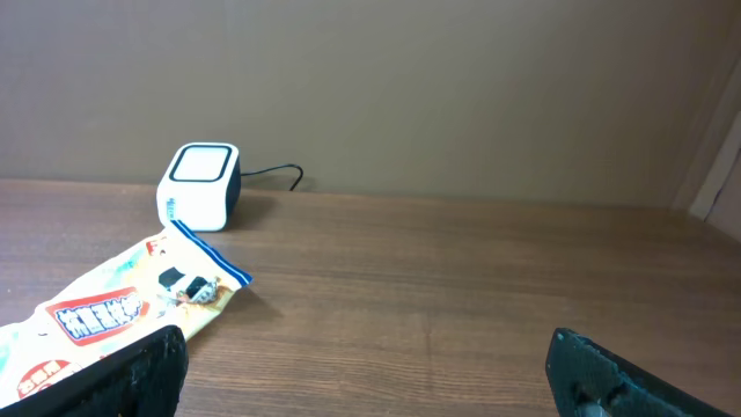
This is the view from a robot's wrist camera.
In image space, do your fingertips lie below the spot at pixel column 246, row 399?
No.
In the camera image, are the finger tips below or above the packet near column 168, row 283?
The finger tips appear below the packet near column 168, row 283 in the camera image.
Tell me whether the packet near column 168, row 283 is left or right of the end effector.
Left for the packet near column 168, row 283.
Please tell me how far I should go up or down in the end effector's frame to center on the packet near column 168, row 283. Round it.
Shift 0.13 m down.
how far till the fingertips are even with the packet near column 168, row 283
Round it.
That'd be 0.20 m.
